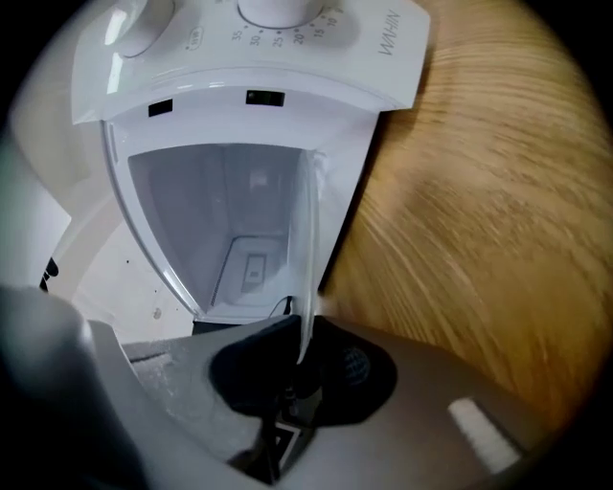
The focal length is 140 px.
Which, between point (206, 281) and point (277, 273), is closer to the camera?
point (206, 281)

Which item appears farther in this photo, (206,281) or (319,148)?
(206,281)

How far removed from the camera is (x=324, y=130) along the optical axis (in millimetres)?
89

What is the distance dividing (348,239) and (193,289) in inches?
10.58

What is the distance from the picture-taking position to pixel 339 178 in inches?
4.51

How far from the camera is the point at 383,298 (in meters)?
0.109

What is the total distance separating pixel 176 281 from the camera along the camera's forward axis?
0.172m

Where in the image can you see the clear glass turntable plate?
(221, 221)

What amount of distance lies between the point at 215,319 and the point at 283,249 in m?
0.279

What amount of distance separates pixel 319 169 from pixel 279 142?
3.9 centimetres

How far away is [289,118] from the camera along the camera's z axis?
0.081 m

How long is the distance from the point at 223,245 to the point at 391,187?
0.425 metres

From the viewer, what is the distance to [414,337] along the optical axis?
0.073 meters

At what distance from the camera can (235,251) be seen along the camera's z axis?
0.419 metres

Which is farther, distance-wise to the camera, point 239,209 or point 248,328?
point 239,209

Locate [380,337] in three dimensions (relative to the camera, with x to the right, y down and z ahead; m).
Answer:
(0.043, 0.055, 0.070)

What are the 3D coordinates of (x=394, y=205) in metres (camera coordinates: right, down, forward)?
(0.068, -0.029, 0.101)

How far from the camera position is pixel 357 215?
0.153 m
